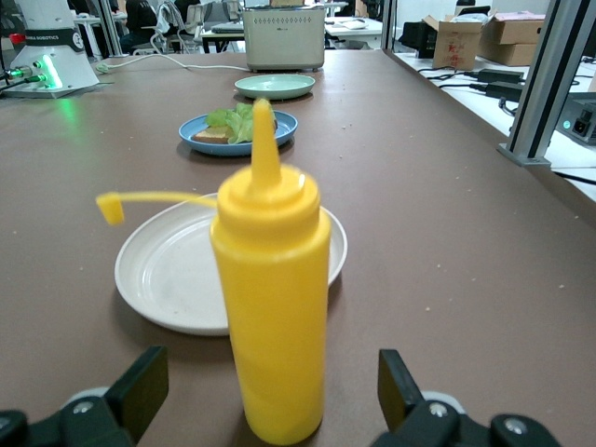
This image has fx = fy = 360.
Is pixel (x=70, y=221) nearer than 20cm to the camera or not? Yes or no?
No
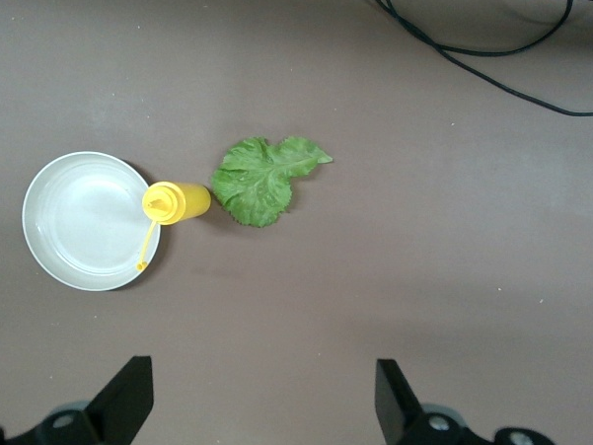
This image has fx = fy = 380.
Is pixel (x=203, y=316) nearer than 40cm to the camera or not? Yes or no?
No
